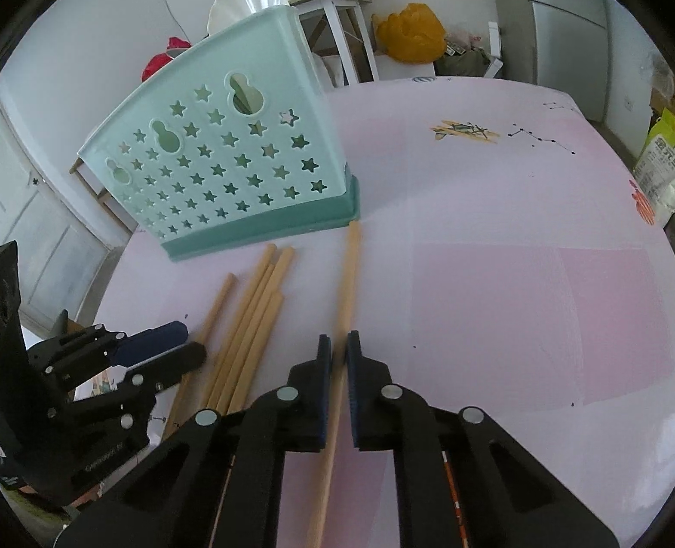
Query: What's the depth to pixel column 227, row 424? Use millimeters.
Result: 67
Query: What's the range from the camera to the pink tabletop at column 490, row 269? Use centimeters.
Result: 13.1
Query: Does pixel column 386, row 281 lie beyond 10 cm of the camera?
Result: yes
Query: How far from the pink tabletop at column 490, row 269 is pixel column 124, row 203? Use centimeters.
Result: 26.6
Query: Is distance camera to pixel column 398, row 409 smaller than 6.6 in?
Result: yes
